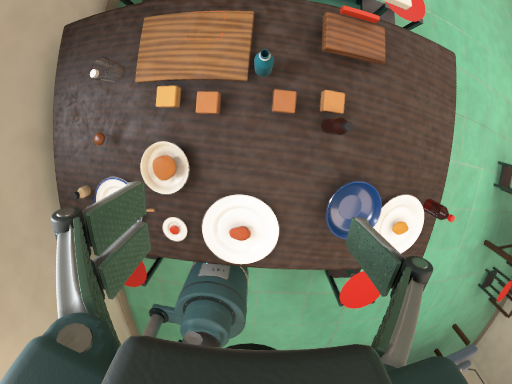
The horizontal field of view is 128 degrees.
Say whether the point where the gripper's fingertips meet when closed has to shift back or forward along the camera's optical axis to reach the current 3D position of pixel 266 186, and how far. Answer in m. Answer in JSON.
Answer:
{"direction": "forward", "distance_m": 0.615}

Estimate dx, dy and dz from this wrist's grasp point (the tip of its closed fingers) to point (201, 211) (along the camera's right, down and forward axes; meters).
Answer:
(-0.192, 0.044, 0.642)

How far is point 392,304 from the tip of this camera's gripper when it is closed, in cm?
11.7

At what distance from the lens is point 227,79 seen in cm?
67.0

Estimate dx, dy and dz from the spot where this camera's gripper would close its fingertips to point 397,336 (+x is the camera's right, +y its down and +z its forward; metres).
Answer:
(0.058, 0.026, -0.113)

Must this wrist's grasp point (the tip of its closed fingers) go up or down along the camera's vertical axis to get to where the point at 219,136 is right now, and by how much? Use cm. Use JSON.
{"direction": "up", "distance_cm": 21.1}

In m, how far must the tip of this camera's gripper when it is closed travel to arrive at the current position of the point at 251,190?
0.620

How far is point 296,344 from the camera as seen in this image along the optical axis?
2127 mm

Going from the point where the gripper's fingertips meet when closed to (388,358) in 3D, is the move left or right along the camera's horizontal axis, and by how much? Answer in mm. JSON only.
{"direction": "right", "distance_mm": 53}

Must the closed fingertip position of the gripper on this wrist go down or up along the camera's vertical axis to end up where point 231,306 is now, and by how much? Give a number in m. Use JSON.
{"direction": "down", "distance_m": 0.396}

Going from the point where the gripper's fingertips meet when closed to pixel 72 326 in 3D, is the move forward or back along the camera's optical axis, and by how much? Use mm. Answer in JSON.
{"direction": "back", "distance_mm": 138}

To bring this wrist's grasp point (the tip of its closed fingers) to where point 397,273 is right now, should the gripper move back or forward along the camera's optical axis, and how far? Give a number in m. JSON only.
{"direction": "back", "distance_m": 0.056}

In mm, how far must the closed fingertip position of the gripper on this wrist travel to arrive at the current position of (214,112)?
581

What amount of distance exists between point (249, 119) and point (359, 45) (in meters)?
0.448

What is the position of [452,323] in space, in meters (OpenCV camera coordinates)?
(3.096, 2.072, 2.229)

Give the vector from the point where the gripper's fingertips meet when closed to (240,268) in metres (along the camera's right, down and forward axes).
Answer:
(-0.065, 0.323, 0.833)

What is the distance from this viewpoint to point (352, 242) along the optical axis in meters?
0.167

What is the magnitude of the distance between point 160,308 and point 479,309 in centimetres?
475.2

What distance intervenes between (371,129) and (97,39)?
3.688 ft

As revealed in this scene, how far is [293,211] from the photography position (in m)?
0.814
